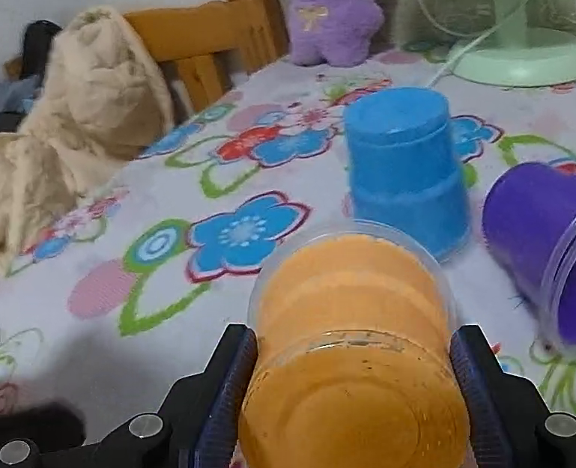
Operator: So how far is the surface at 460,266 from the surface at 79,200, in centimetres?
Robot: 57.3 centimetres
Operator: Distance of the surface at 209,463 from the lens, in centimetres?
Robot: 7.9 centimetres
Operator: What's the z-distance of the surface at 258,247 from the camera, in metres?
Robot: 0.291 metres
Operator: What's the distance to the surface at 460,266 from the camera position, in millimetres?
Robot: 228 millimetres
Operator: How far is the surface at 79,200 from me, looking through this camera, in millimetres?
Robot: 633 millimetres
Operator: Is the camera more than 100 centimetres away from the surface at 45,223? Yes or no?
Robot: no
